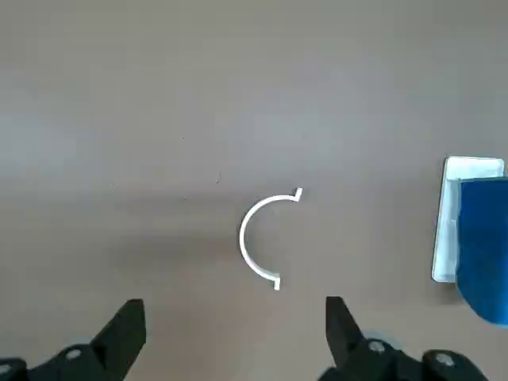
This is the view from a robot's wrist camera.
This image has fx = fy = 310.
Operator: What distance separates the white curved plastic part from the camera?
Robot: 58.2cm
